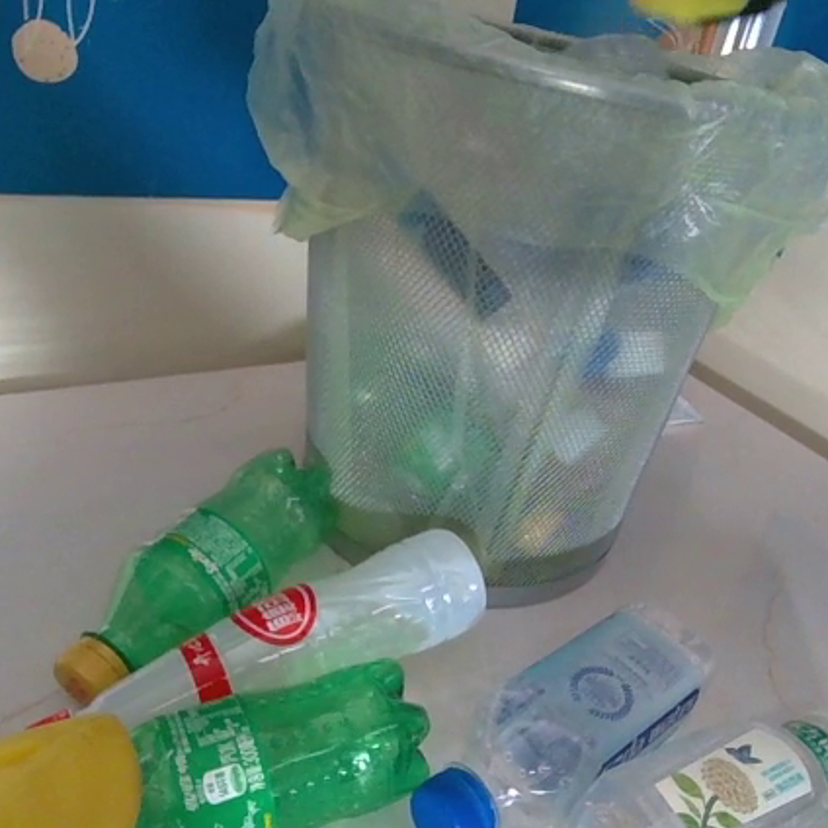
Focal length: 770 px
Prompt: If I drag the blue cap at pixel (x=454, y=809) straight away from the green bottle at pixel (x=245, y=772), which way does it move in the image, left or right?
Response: Right.

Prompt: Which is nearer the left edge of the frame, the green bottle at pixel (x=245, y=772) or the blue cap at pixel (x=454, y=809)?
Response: The green bottle.

